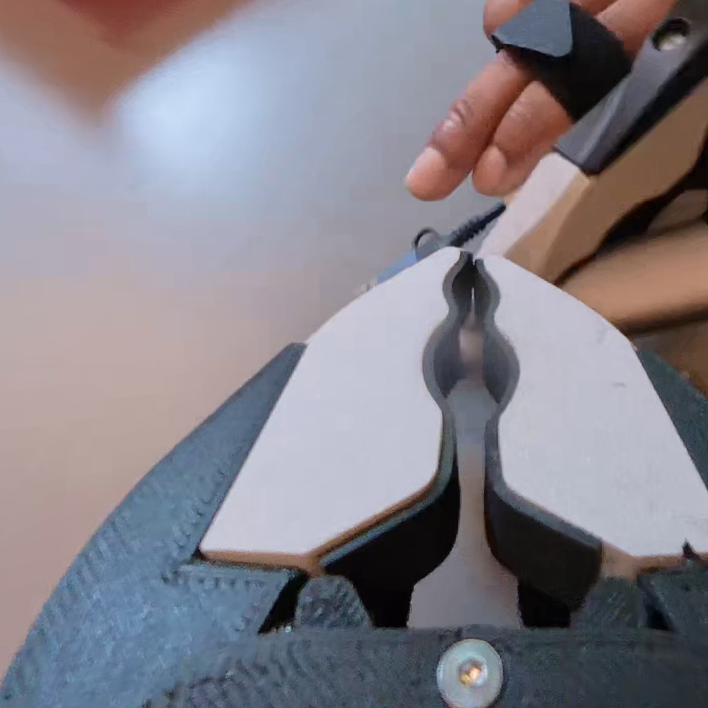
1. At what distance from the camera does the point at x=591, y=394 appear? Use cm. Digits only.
8.1
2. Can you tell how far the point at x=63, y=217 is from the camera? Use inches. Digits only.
9.8
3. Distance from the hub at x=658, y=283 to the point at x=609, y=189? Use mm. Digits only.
29
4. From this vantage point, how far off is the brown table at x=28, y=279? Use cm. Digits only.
24.2
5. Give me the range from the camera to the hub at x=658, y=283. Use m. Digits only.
0.133
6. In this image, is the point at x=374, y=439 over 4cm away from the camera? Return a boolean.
True
